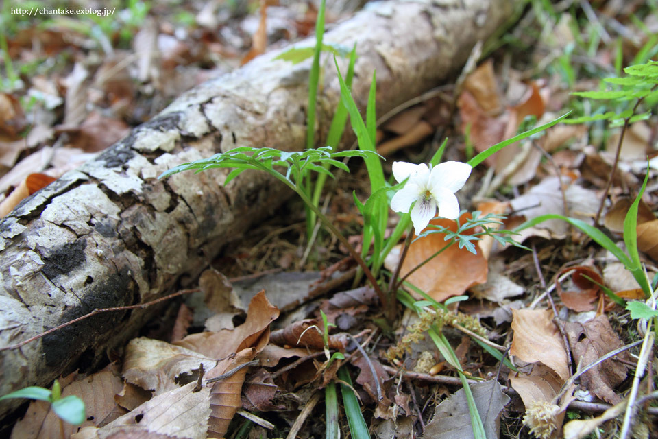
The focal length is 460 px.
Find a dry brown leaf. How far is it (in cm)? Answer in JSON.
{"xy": [237, 335], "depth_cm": 13.2}
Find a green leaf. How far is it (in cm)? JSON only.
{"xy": [633, 236], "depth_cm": 12.2}
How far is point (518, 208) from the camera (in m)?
0.16
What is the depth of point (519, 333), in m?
0.12
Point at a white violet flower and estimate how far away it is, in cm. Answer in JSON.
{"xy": [429, 191], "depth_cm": 11.0}
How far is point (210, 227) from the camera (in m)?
0.15
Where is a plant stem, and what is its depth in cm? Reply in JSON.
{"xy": [616, 159], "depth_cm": 13.7}
